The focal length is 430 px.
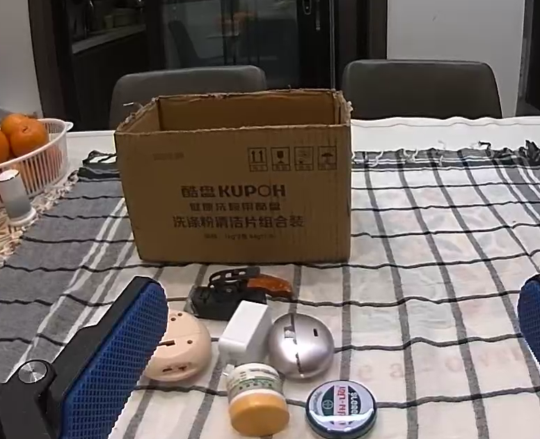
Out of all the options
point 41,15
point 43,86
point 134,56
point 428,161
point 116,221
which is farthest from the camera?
point 134,56

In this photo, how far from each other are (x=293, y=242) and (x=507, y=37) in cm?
155.4

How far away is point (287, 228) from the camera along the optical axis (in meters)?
0.42

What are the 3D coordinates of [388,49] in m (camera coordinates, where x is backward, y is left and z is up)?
(-1.512, -0.449, 0.653)

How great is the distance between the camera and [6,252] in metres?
0.50

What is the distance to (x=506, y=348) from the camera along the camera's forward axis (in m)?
0.31

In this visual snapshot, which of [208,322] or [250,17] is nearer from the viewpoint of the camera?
[208,322]

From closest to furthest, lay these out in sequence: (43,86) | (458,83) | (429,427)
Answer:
(429,427) < (458,83) < (43,86)

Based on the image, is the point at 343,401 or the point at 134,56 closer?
the point at 343,401

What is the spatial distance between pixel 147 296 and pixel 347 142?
29.6 cm

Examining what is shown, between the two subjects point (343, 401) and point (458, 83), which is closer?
point (343, 401)

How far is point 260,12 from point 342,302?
152.5cm

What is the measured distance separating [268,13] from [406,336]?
1576mm

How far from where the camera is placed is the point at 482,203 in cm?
51.9

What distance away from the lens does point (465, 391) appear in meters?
0.28

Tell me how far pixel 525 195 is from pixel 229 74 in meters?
0.64

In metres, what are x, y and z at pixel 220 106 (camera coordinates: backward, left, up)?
(-0.511, 0.063, 0.136)

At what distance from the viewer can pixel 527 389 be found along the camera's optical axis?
10.64 inches

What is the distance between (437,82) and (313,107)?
51.4 cm

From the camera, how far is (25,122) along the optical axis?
0.61 meters

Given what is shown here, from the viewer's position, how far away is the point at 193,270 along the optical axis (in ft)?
1.49

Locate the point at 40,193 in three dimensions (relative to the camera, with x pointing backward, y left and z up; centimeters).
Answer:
(-64.7, 38.7, 3.0)

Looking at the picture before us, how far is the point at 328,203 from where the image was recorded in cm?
40.4
